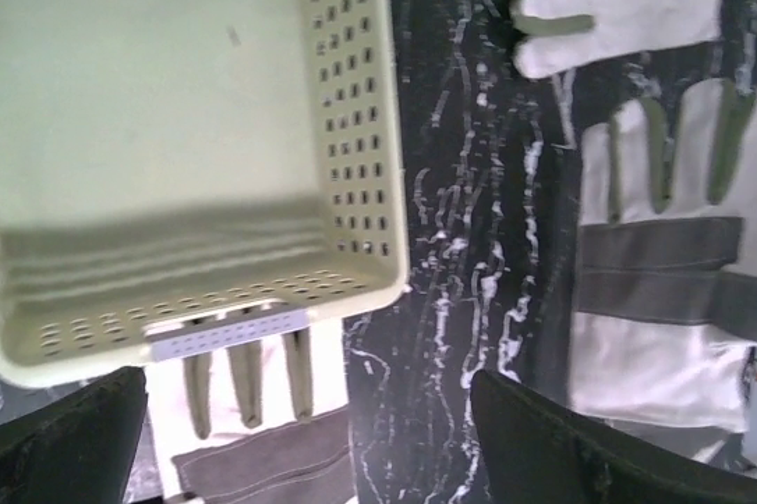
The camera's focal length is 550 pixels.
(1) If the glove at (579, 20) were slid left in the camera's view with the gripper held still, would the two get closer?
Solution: yes
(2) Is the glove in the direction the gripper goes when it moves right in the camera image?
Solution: yes
